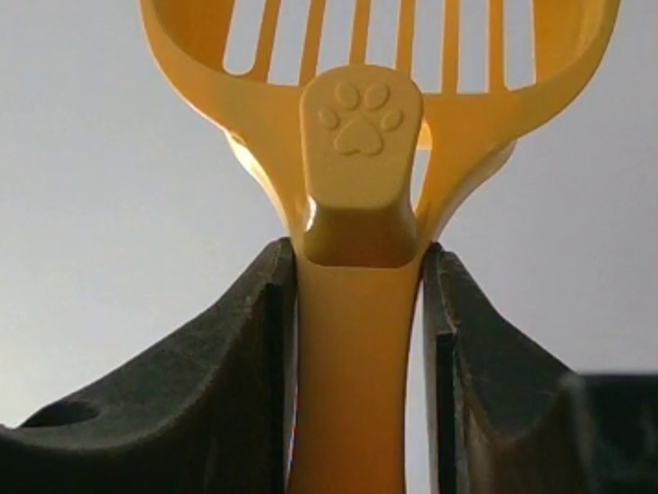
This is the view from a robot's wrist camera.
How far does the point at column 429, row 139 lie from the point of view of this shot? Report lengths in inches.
about 5.8 in

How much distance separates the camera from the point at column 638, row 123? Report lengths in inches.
about 25.3 in

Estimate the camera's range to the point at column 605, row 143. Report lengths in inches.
about 26.0 in

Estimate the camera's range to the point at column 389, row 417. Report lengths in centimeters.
about 12.4 cm

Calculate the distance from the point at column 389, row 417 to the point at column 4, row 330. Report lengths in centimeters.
about 85.5 cm

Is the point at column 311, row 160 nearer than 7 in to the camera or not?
yep

